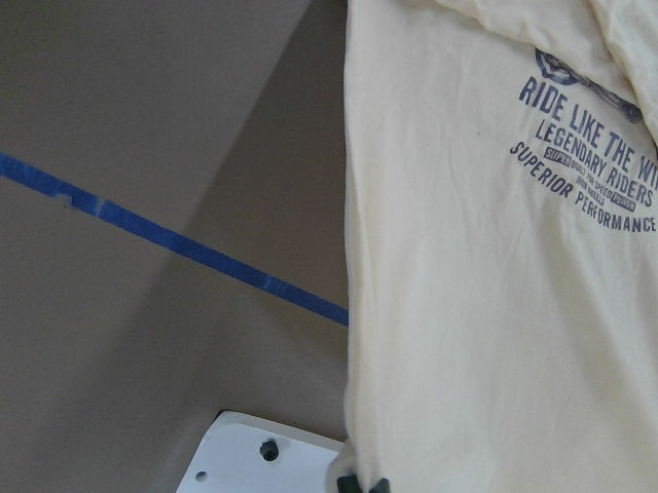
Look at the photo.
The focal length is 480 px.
Q1. Can you tell if the surface at (33, 200) is closer to the camera than the cloth seen at (494, 307)?
A1. Yep.

Q2. Which has more distance from the camera: the surface at (583, 405) or the surface at (394, 272)?
A2. surface at (583, 405)

Q3. The surface at (183, 153) is how far from the camera? Answer in mm. No need to be exact. Leave out the unit.
A3. 256

